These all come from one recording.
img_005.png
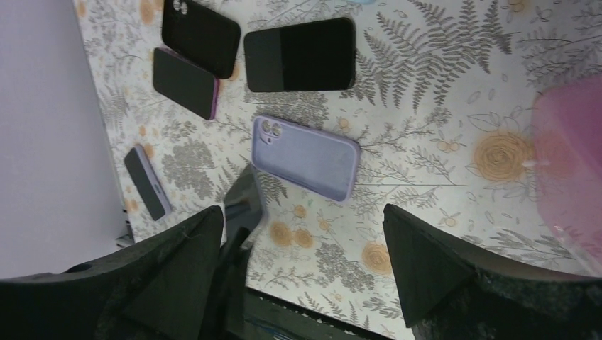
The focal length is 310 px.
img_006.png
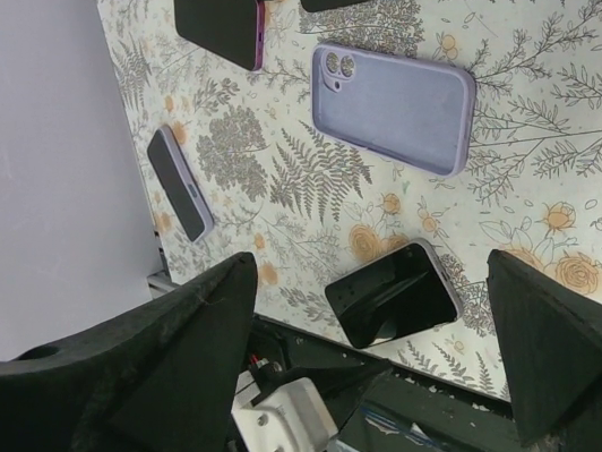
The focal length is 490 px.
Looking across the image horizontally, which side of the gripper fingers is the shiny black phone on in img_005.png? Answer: left
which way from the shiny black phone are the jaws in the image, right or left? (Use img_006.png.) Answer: left
